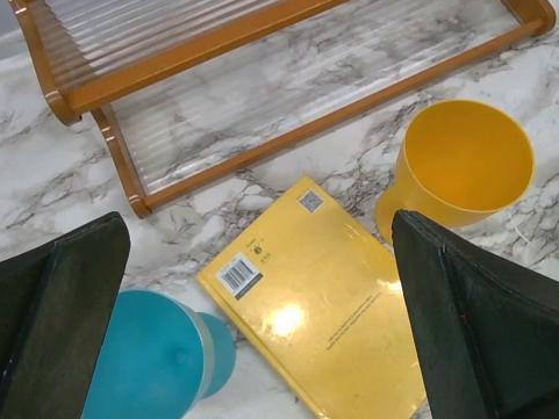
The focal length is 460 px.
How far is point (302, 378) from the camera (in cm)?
39.0
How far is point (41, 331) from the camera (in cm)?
9.4
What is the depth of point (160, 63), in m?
0.34
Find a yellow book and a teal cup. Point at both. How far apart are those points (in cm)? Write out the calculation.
Yellow book: pixel (329, 310), depth ~ 41.0 cm
Teal cup: pixel (144, 380), depth ~ 33.0 cm
Difference in the image plane ~ 14.5 cm
Depth difference = 41.0 - 33.0 = 8.0 cm
Straight-line distance = sqrt(difference in the image plane**2 + depth difference**2) = sqrt(14.5**2 + 8.0**2) = 16.6 cm
